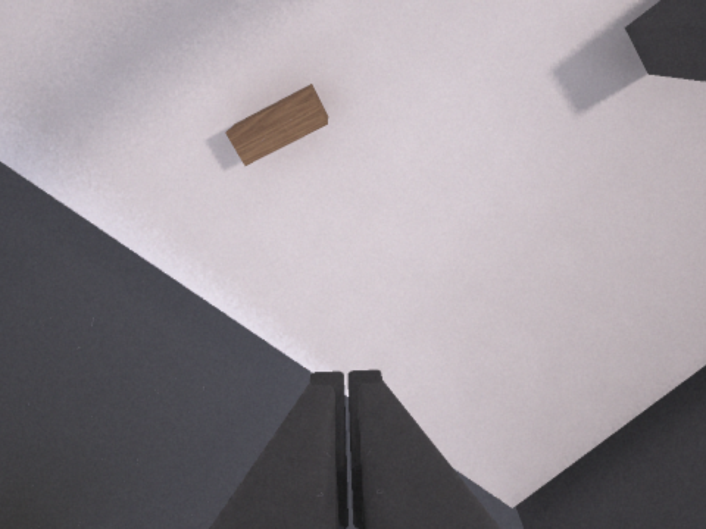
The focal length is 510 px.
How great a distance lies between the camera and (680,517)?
17.38 inches

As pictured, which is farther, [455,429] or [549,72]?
[455,429]

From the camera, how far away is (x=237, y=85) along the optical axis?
360 millimetres

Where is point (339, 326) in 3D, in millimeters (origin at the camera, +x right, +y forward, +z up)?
(-12, 445, -55)

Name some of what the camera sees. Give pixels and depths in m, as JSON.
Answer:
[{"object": "block", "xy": [278, 125], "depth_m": 0.337}]

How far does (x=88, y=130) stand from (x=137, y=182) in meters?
0.048

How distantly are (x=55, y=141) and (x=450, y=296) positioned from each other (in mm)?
330

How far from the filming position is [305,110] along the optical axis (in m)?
0.333

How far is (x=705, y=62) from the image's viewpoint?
0.967 feet

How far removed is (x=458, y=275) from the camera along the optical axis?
0.428 metres

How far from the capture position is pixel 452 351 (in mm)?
460

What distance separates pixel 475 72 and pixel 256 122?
0.160 meters

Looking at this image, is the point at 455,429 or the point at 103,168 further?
the point at 455,429

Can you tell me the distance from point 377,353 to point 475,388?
0.104 metres

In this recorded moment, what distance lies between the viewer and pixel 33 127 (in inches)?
14.46

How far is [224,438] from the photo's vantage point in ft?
4.881

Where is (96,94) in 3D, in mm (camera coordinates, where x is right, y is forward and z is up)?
(-181, 359, 120)
